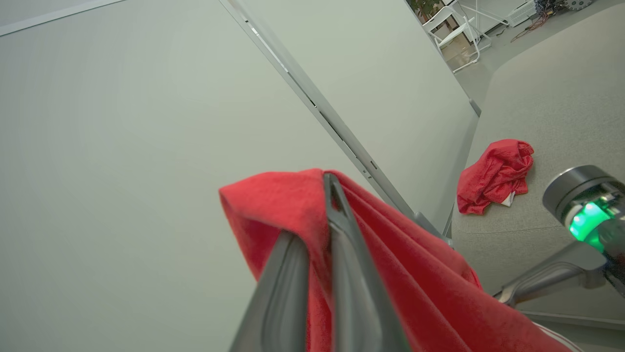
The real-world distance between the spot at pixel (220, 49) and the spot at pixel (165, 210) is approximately four hundred twenty-six millimetres.
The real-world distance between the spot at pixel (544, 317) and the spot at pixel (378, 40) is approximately one thousand fifty-two millimetres.
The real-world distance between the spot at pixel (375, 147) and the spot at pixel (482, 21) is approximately three thousand six hundred eighty millimetres.
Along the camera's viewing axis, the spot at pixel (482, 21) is three thousand one hundred thirty-five millimetres out.
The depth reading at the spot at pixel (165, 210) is four hundred sixty-two millimetres.
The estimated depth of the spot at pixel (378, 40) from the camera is one thousand fifteen millimetres.
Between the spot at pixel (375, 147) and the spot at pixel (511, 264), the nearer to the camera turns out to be the spot at pixel (511, 264).
